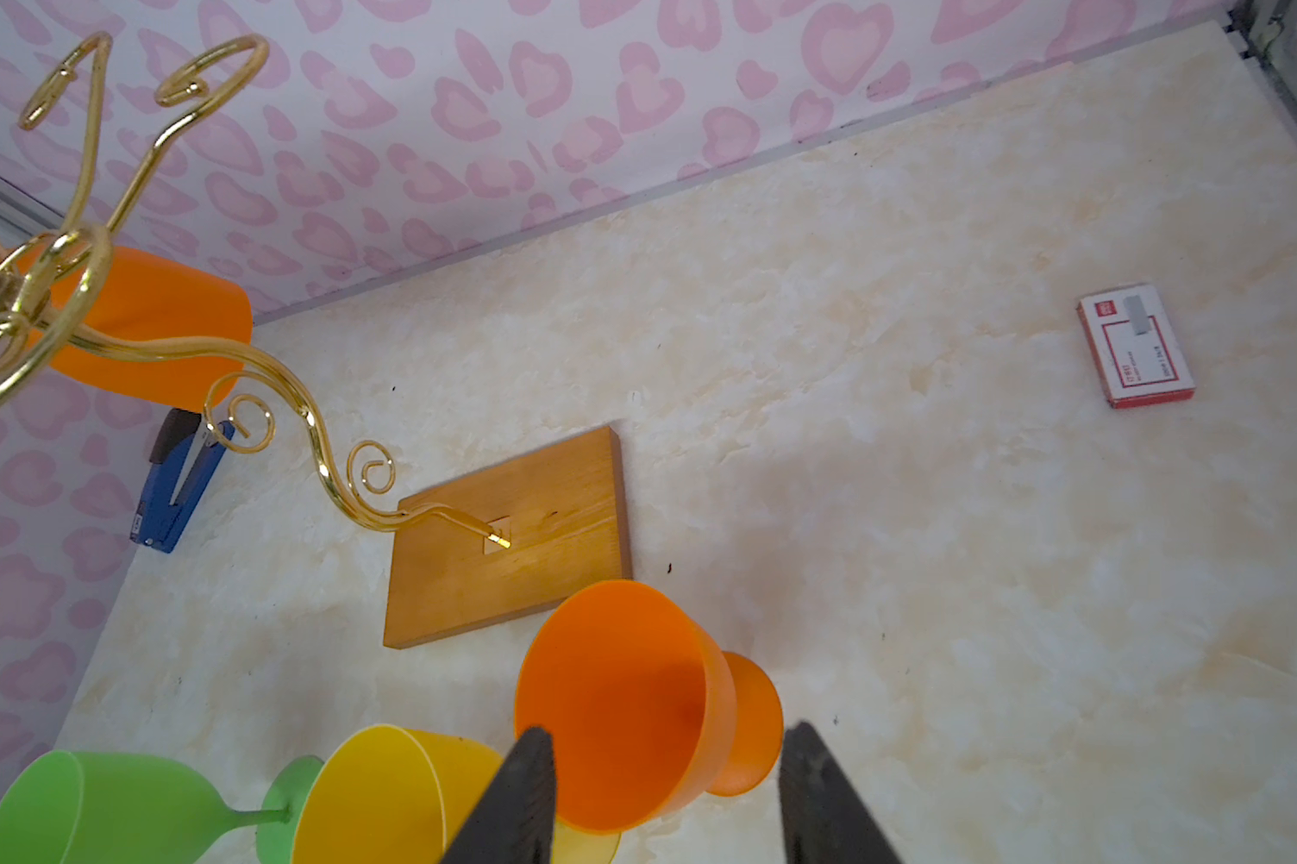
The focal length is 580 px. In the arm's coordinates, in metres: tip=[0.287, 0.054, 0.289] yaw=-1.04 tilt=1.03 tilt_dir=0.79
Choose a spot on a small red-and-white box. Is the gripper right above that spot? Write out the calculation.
Small red-and-white box: at (1134, 344)
Going straight down, the gripper lands at: (859, 773)
Error right in the picture ≈ 0.194 m
Error up in the picture ≈ 0.211 m
Picture right, in the arm's axes = (cos(yaw), sin(yaw)) = (cos(-1.04), sin(-1.04)) = (0.506, -0.862)
Picture up, in the arm's axes = (-sin(yaw), cos(yaw)) = (0.862, 0.506)
Move = error right · picture right + error up · picture up = 0.194 · (0.506, -0.862) + 0.211 · (0.862, 0.506) = (0.280, -0.060) m
Target = tip + move = (0.287, 0.054) + (0.280, -0.060) = (0.567, -0.006) m
Distance to move = √(0.280² + (-0.060)²) = 0.286 m
Lined up (within 0.02 m)? 0.286 ≥ 0.02, so no
